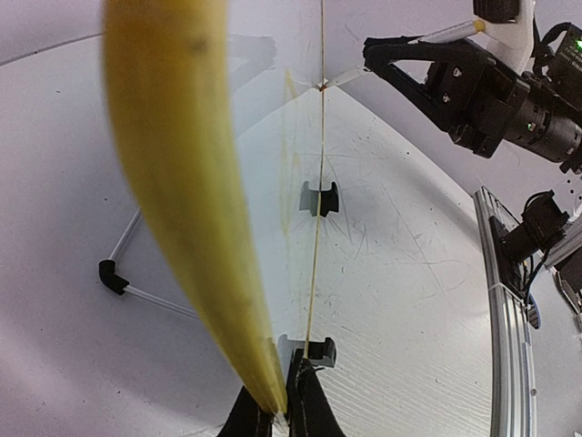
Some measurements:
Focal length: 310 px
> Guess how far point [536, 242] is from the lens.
413 millimetres.
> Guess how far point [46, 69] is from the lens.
261 millimetres.
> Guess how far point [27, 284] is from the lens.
148 millimetres.
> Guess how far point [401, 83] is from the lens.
193 millimetres.
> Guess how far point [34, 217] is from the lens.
174 millimetres.
